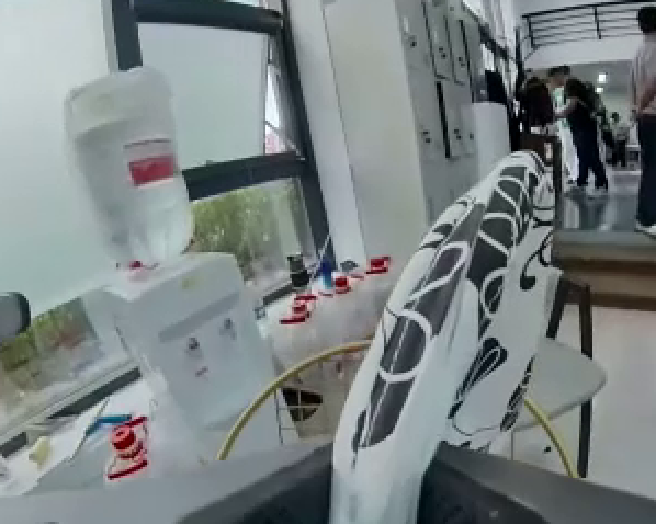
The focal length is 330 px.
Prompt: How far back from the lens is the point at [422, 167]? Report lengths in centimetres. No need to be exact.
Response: approximately 148 centimetres

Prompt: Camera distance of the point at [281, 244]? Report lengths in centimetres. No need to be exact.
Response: approximately 202 centimetres

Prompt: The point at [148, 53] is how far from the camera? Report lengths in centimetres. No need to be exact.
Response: approximately 128 centimetres

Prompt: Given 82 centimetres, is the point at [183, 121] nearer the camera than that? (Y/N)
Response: N

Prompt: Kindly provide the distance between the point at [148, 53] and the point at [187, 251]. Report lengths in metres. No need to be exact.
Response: approximately 1.03 metres

